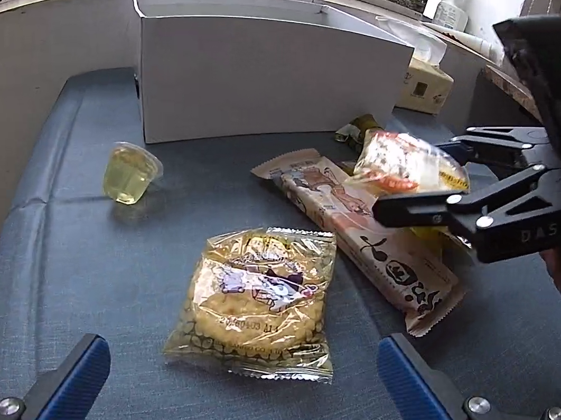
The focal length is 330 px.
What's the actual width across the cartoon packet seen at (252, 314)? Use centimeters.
7.4

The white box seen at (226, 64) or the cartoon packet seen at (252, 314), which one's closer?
cartoon packet

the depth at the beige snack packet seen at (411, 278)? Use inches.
7.3

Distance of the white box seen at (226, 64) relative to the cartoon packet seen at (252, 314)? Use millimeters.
207

